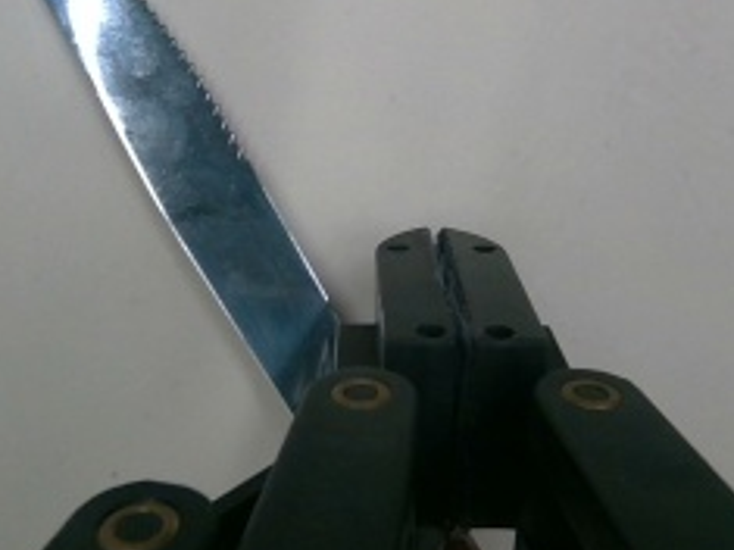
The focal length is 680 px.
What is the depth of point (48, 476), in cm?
10.2
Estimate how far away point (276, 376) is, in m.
0.101
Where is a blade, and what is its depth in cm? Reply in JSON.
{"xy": [204, 189], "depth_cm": 10.7}
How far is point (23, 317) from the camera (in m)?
0.102
